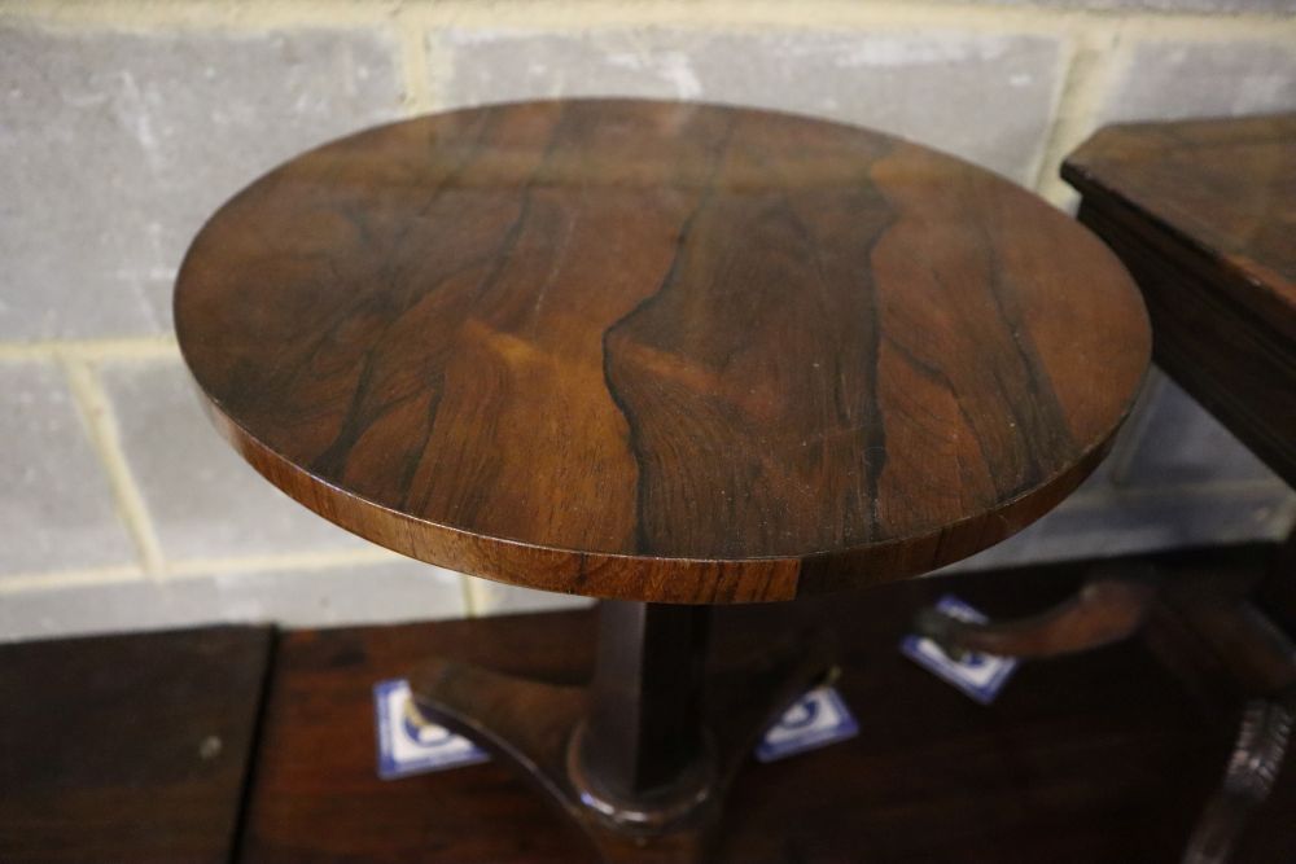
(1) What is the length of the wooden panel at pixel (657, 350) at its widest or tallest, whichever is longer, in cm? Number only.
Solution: 45.3
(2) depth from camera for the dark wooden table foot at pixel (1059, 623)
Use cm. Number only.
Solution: 97.8
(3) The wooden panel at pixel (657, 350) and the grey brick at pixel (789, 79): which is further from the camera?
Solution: grey brick
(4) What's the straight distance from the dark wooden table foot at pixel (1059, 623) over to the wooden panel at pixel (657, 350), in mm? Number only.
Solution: 521
